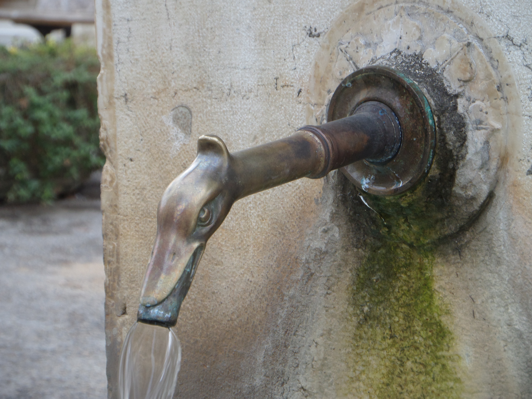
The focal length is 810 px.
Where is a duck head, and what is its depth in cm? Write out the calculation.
Pixel: (185, 231)
Opposite edges: (150, 322), (220, 140)
Apparent size = sqrt((220 - 150)**2 + (322 - 140)**2) = 195 px
True size ~ 10.3 cm
Distance = focal length * true size / apparent size = 810 * 10.3 / 195 = 42.8 cm
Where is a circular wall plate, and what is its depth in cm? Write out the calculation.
Pixel: (408, 122)
Opposite edges: (372, 66), (405, 191)
Apparent size = sqrt((405 - 372)**2 + (191 - 66)**2) = 129 px
True size ~ 8.4 cm
Distance = focal length * true size / apparent size = 810 * 8.4 / 129 = 52.7 cm
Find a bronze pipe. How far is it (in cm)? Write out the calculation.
Pixel: (243, 180)
Opposite edges: (141, 292), (382, 103)
Apparent size = sqrt((382 - 141)**2 + (292 - 103)**2) = 306 px
True size ~ 16.4 cm
Distance = focal length * true size / apparent size = 810 * 16.4 / 306 = 43.4 cm
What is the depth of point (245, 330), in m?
0.668
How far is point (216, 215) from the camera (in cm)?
43.7
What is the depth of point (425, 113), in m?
0.514
